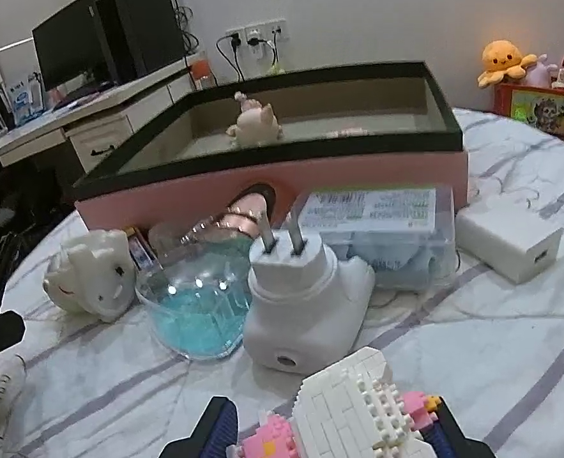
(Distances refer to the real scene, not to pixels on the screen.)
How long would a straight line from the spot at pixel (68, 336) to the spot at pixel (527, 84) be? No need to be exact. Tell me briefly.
approx 1290 mm

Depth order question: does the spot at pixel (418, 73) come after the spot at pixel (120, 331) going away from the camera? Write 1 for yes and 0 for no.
1

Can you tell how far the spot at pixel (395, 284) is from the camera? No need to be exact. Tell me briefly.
187 mm or so.

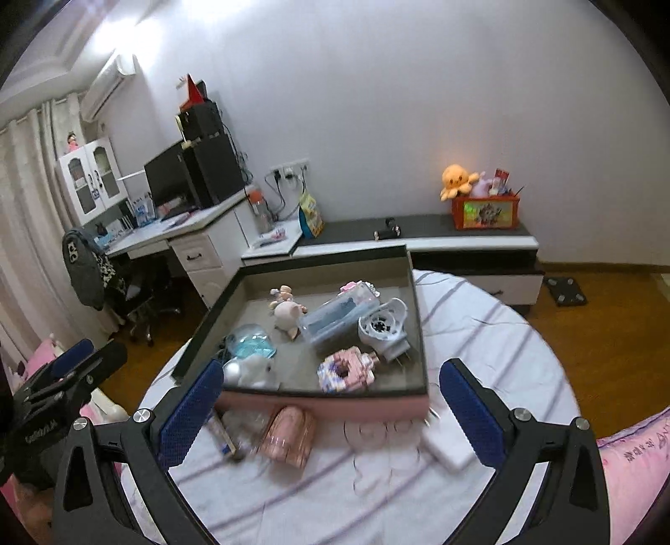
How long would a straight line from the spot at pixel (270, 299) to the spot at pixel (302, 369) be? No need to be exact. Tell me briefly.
approx 169 mm

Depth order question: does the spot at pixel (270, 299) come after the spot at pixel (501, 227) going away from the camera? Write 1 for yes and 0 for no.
0

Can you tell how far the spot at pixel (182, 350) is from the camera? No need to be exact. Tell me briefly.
378 mm or so.

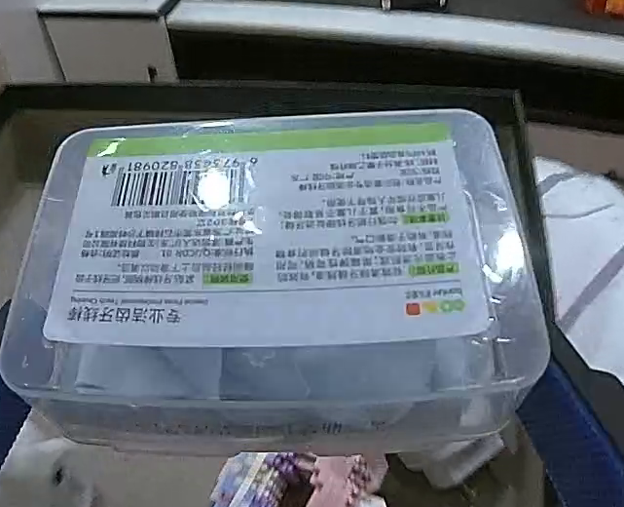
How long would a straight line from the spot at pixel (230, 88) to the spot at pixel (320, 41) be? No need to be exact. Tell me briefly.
approx 774 mm

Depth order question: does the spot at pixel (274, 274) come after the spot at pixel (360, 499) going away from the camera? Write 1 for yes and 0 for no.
0

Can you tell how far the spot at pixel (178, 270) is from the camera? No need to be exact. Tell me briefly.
94 mm or so.

